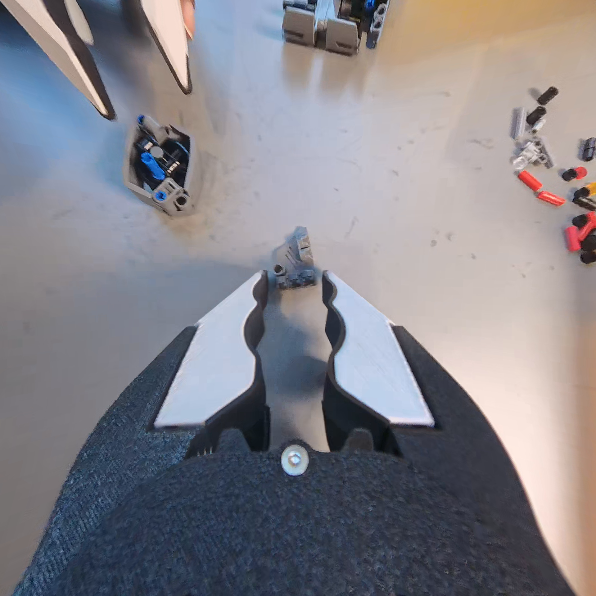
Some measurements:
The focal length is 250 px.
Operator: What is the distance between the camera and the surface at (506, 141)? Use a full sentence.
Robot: Relative to the camera, the surface at (506, 141) sits at a depth of 178 mm.
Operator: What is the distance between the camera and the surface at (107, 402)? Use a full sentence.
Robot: Relative to the camera, the surface at (107, 402) sits at a depth of 143 mm.
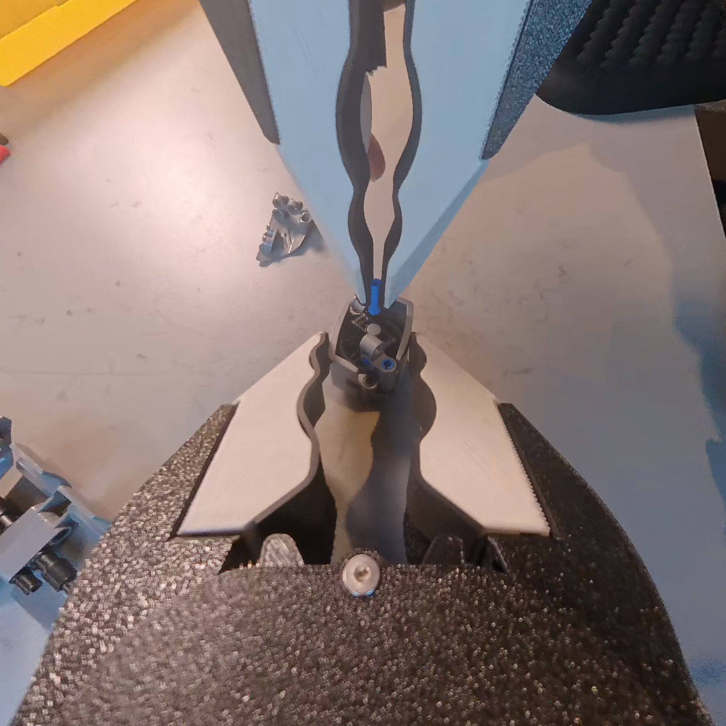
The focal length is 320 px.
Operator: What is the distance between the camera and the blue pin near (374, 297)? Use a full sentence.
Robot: Relative to the camera, the blue pin near (374, 297) sits at a depth of 135 mm.
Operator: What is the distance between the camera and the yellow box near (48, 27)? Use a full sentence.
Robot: Relative to the camera, the yellow box near (48, 27) sits at a depth of 225 mm.
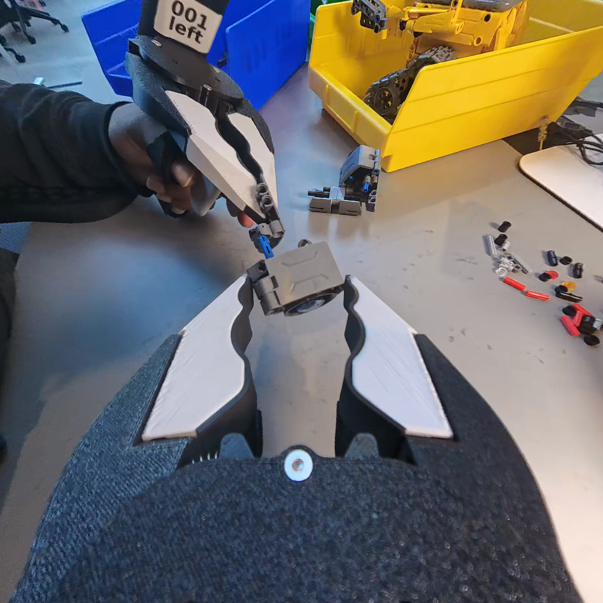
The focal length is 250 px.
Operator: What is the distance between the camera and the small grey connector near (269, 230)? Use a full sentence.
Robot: Relative to the camera, the small grey connector near (269, 230) sits at a depth of 143 mm.
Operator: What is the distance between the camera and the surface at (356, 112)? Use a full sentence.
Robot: Relative to the camera, the surface at (356, 112) sits at a depth of 285 mm.
